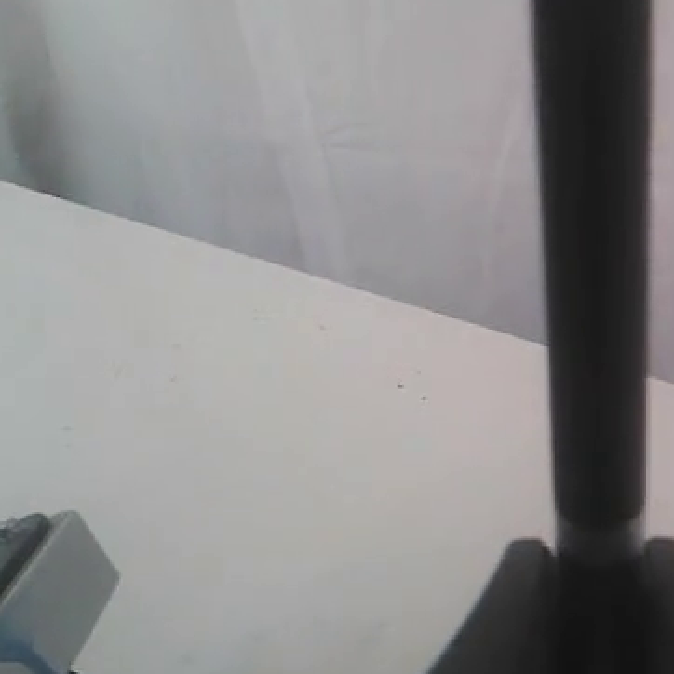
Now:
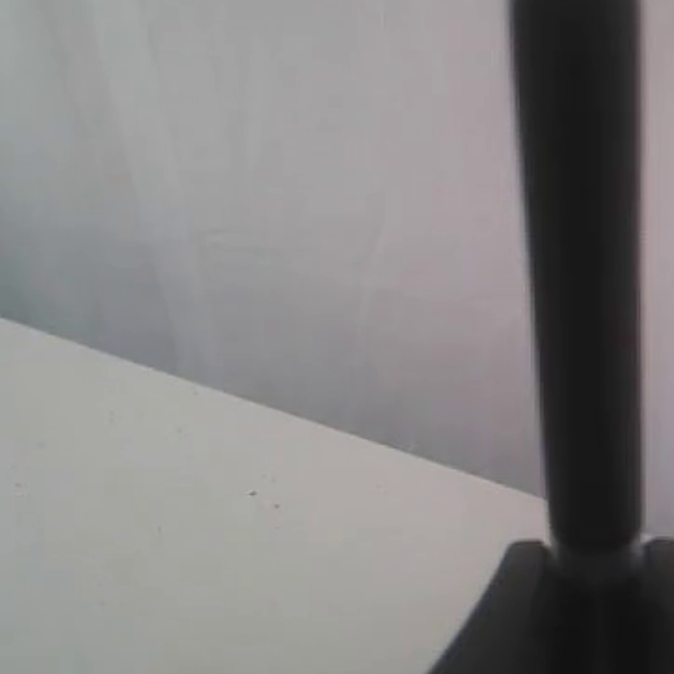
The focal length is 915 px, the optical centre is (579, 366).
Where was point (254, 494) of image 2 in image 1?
[399, 386]
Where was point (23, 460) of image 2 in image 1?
[175, 356]
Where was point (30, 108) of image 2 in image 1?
[149, 6]
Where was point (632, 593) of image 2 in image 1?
on the gripper
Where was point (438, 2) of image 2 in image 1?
out of view
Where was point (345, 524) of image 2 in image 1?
[491, 415]
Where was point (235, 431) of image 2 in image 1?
[373, 325]
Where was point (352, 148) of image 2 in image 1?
[480, 26]
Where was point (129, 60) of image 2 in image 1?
out of view
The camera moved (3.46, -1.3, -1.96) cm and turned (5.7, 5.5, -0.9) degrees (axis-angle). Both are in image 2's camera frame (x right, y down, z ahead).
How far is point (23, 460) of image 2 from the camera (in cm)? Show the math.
Same point in image 1: (175, 356)
Lens distortion: too large to triangulate
Depth: about 59.4 cm
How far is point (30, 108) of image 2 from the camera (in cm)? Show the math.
Same point in image 1: (149, 6)
Lens distortion: too large to triangulate
Depth: about 79.5 cm
